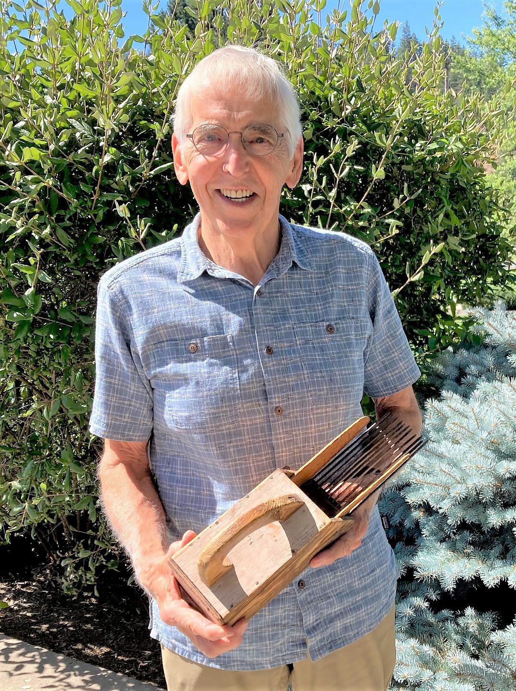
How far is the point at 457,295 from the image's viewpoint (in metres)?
3.87

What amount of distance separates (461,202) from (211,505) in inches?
101

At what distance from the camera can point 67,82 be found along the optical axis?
2623mm

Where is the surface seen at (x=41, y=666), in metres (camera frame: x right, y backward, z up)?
(-1.09, -3.13, -1.62)

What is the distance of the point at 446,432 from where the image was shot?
286 centimetres

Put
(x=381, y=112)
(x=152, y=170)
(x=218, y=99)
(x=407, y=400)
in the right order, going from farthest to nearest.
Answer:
(x=381, y=112), (x=152, y=170), (x=407, y=400), (x=218, y=99)

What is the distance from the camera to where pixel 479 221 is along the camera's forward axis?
3.75 m

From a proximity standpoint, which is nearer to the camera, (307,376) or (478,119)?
(307,376)

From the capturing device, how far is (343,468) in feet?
4.89

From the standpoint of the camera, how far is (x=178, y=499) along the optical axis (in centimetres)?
164

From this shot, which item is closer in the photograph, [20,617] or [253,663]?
[253,663]

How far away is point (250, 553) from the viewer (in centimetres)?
138

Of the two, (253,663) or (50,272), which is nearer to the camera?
(253,663)

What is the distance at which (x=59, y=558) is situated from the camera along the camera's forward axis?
12.2 feet

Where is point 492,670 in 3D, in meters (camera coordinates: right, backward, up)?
(0.90, -2.39, -1.24)

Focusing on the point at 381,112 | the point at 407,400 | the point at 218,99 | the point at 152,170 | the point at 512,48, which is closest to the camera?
the point at 218,99

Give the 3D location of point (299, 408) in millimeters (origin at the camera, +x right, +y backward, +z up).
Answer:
(106, -1601, -162)

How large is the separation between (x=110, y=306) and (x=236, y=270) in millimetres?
340

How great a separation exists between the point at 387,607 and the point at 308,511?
602 millimetres

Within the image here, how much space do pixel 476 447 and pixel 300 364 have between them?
139 centimetres

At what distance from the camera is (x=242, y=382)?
5.14 feet

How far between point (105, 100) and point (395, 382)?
5.42 ft

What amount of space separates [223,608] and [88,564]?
2607 millimetres
